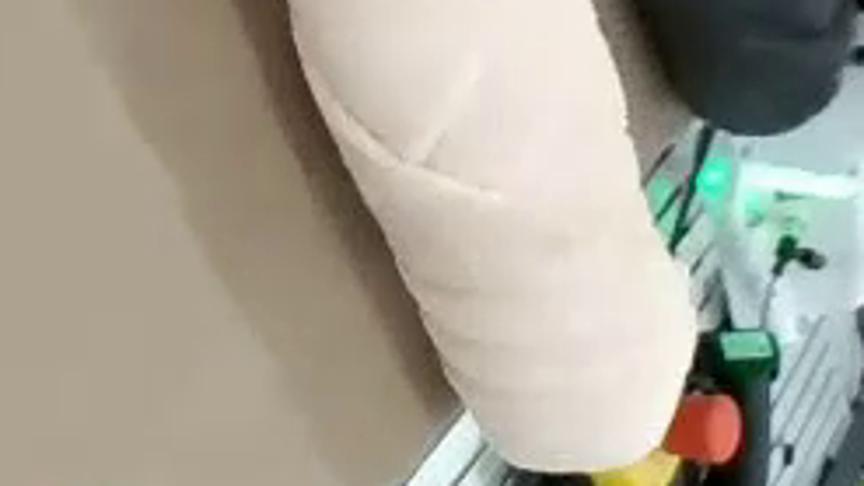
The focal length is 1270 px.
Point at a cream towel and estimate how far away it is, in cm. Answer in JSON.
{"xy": [463, 131], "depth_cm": 31.4}
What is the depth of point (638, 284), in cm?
35.2
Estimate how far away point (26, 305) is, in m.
0.269
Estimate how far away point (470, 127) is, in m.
0.314
